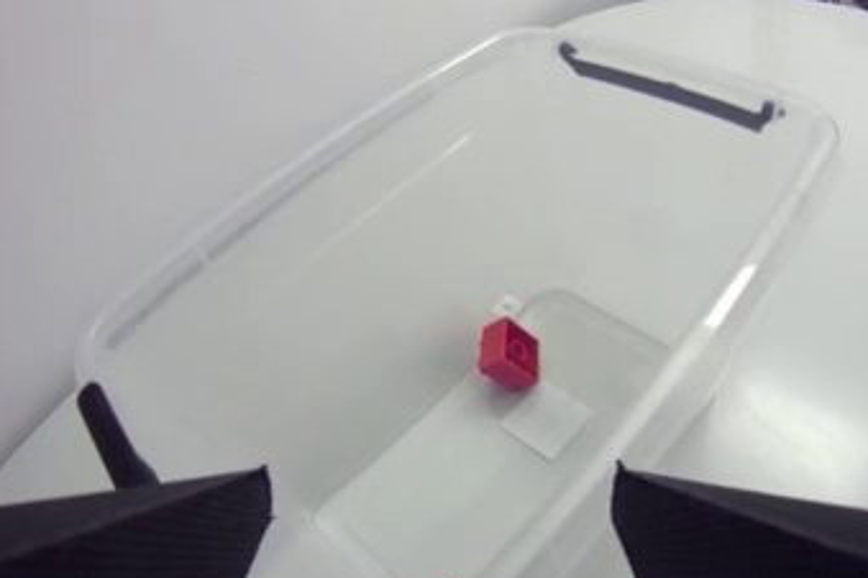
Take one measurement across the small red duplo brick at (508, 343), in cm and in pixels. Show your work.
Physical span ≈ 4.1 cm
Opposite edges: (508, 318), (508, 387)
Span in the image = 387 − 318 = 69 px
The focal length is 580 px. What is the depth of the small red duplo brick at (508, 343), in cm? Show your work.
Distance = focal length × physical span / span in the image = 580 × 4.1 / 69 = 34.5 cm
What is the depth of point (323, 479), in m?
0.32
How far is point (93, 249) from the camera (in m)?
0.43
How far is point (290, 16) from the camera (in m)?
0.46
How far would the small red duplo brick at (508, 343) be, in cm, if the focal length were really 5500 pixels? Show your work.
Distance = focal length × physical span / span in the image = 5500 × 4.1 / 69 = 326.8 cm
